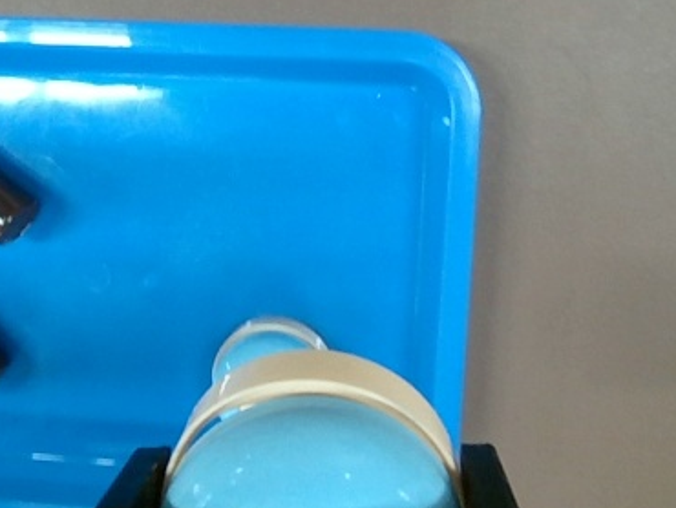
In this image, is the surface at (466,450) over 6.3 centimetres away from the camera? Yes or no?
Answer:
Yes
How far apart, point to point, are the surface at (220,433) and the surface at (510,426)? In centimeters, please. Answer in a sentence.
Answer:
The surface at (510,426) lies at a distance from the surface at (220,433) of about 28.5 centimetres.
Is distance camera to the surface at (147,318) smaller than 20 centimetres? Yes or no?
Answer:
No
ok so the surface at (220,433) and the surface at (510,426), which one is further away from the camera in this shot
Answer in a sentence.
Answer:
When the surface at (220,433) and the surface at (510,426) are compared by camera distance, the farther is the surface at (510,426).
